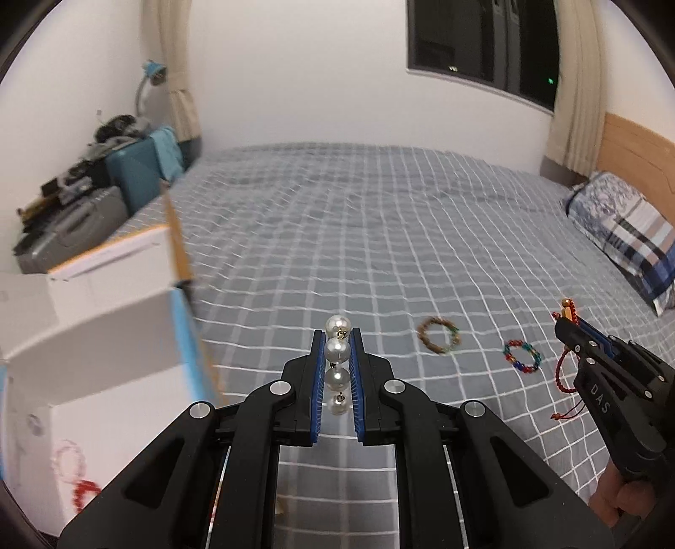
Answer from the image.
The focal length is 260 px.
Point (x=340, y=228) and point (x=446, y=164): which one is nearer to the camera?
point (x=340, y=228)

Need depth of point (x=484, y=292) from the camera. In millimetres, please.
412 mm

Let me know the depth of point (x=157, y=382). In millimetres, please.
261 mm

